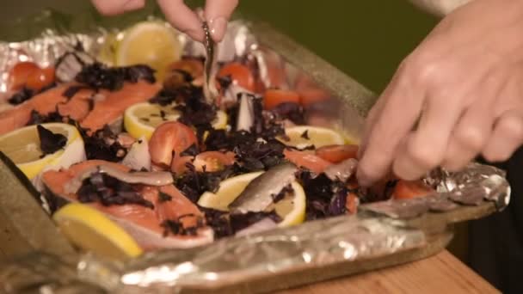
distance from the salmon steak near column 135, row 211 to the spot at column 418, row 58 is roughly 19 cm
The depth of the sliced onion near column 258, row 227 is 70 cm.
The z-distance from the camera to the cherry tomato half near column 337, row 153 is 81 cm.
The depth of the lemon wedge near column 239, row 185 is 76 cm.
